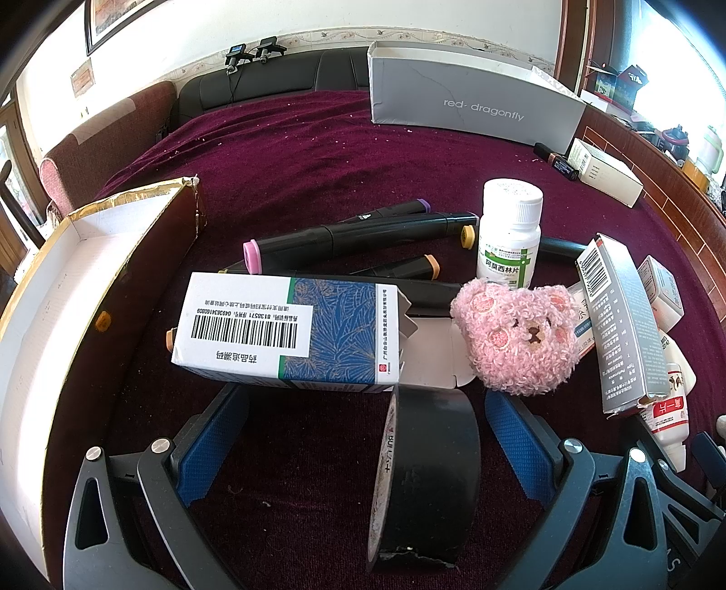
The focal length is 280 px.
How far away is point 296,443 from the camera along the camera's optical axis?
99mm

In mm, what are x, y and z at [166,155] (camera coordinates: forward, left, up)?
(271, 273, 208)

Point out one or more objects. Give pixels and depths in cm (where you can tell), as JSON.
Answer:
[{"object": "open cardboard tray", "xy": [59, 282]}, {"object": "upright white plastic pill bottle", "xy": [511, 236], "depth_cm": 11.1}, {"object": "glossy black tape roll", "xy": [431, 472]}, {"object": "blue-and-white medicine carton", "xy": [282, 331], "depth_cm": 8.0}, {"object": "bench", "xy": [318, 136], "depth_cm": 27.5}]

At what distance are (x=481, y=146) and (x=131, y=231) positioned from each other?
1.168 ft

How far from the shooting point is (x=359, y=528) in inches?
3.10

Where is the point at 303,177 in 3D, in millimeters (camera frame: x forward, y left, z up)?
(214, 51, 109)

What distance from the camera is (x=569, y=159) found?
10.52 inches

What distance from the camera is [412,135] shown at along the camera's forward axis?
27.6cm

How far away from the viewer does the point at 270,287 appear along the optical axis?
8.5 cm

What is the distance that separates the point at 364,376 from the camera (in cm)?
7.7

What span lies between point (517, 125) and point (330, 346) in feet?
1.207

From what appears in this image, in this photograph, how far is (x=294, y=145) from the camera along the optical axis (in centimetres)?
26.3

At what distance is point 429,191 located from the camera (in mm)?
200

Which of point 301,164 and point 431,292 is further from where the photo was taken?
point 301,164

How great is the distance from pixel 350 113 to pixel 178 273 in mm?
320

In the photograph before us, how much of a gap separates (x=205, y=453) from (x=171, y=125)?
5.666 feet

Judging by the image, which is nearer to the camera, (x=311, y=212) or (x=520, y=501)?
(x=520, y=501)
